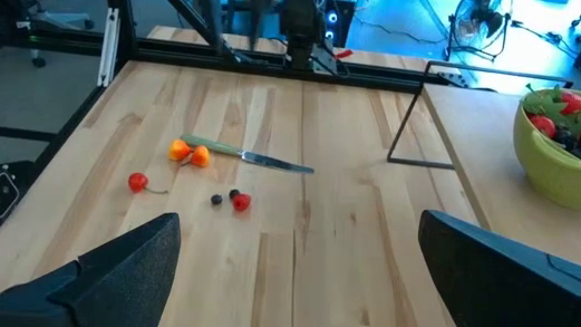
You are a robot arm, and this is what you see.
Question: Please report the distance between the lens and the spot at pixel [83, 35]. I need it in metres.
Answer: 0.767 metres.

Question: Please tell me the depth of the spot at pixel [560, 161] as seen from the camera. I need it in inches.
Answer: 11.9 inches.

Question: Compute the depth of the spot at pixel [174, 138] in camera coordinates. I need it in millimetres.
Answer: 583 millimetres.

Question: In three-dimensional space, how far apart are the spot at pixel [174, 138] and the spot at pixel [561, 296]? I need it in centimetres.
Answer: 57.3 centimetres.

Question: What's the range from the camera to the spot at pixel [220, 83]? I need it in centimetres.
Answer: 72.8 centimetres.

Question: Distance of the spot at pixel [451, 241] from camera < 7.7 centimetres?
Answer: No.

